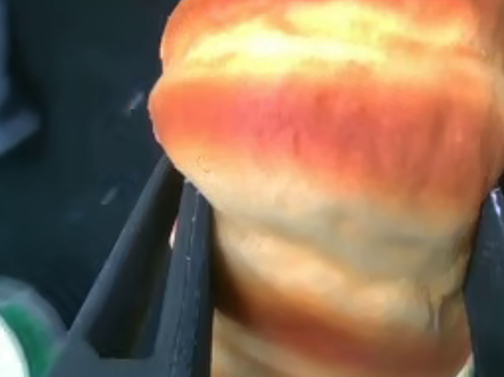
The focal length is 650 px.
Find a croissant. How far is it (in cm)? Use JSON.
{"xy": [336, 102], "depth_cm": 9.0}
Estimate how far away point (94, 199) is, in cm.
24.7
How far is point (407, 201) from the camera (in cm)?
9.4
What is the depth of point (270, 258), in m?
0.100
